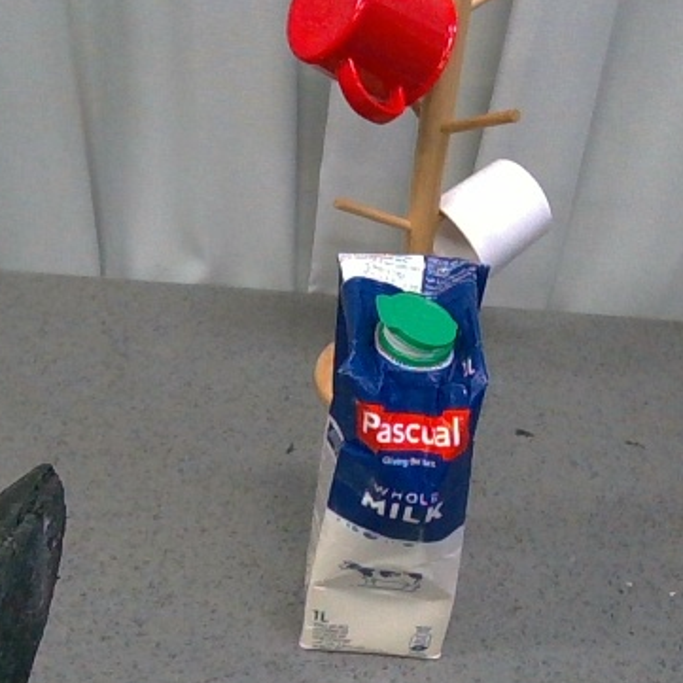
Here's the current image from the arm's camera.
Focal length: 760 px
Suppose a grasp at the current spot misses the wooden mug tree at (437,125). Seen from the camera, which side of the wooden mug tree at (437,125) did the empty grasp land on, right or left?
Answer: Left.
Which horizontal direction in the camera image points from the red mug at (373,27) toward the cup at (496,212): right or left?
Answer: Right.
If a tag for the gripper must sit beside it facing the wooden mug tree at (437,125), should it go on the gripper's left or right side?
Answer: Right.
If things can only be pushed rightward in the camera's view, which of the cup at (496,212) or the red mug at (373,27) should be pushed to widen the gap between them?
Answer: The cup.
